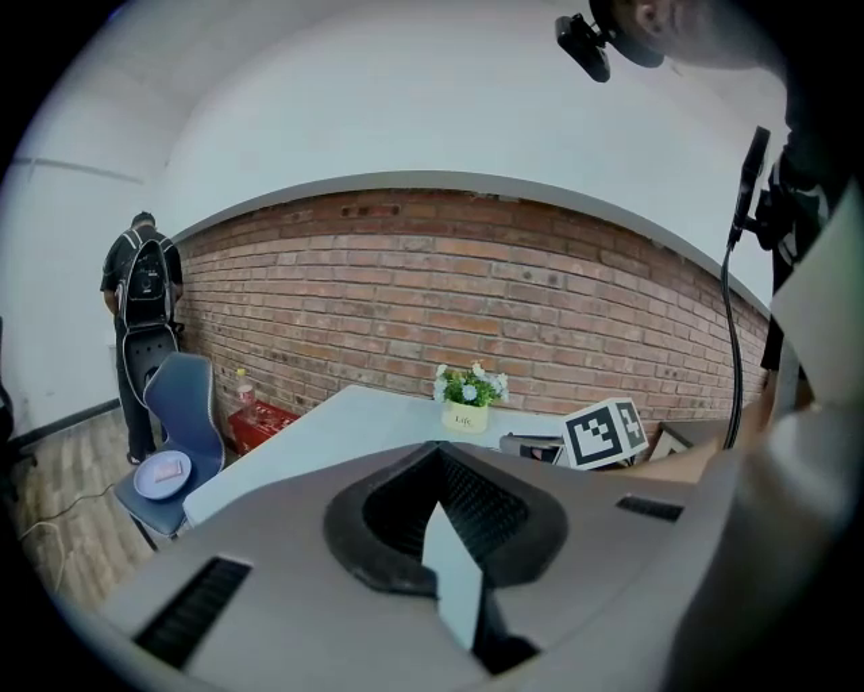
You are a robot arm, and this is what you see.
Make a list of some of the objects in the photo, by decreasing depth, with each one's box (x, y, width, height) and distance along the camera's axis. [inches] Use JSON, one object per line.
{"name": "plastic bottle", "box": [236, 368, 20, 54], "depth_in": 23.8}
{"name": "potted white flower plant", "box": [433, 362, 76, 72], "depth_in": 18.1}

